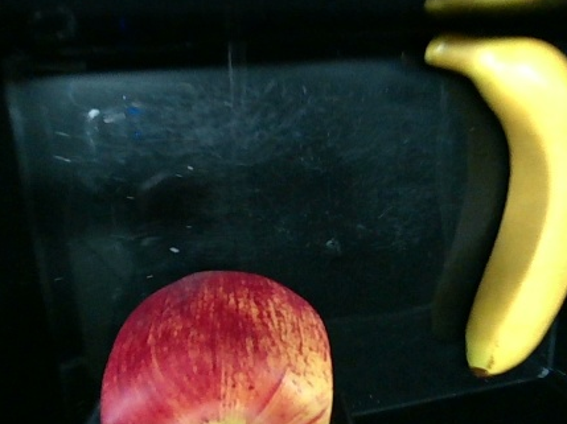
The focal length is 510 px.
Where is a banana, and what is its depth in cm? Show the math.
Position in the image: (539, 99)
Opposite edges: (505, 39), (547, 330)
Size in the image = sqrt((547 - 505)^2 + (330 - 39)^2) = 294 px
Physical size: about 15.9 cm
Distance from the camera = focal length * physical size / size in the image = 510 * 15.9 / 294 = 27.6 cm
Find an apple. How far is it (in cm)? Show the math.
Position in the image: (217, 385)
Opposite edges: (101, 403), (331, 403)
Size in the image = 331 - 101 = 230 px
Physical size: about 6.2 cm
Distance from the camera = focal length * physical size / size in the image = 510 * 6.2 / 230 = 13.7 cm
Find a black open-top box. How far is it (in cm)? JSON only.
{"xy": [90, 140], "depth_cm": 24.3}
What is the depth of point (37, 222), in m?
0.247
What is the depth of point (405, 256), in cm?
29.6
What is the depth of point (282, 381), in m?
0.133
